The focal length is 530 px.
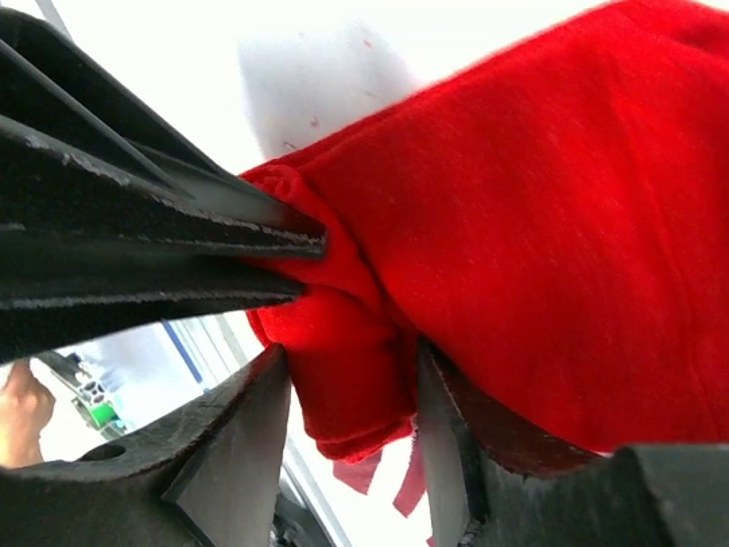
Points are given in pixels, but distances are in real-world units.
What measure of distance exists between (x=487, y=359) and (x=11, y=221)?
9.3cm

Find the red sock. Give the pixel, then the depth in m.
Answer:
(578, 206), 0.096 m

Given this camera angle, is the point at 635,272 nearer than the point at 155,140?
Yes

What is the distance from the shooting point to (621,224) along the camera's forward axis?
3.63 inches

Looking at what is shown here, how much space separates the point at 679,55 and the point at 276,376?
9.9 cm

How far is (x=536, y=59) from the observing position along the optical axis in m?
0.09

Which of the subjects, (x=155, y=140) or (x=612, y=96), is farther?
(x=155, y=140)

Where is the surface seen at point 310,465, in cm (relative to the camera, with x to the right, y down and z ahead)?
(-2.8, 10.1, 27.7)

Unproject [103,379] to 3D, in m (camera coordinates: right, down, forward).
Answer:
(-0.328, 0.133, 0.664)

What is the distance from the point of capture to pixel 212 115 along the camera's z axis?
169 millimetres

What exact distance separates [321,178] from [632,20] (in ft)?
0.24

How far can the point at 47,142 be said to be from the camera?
7.6cm

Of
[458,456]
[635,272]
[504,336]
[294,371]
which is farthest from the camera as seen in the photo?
[294,371]

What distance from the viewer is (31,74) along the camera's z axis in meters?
0.10

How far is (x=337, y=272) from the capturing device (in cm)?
12.7

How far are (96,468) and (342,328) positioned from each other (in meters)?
0.07

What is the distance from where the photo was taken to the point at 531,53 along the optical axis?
8.8 centimetres

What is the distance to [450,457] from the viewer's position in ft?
0.26
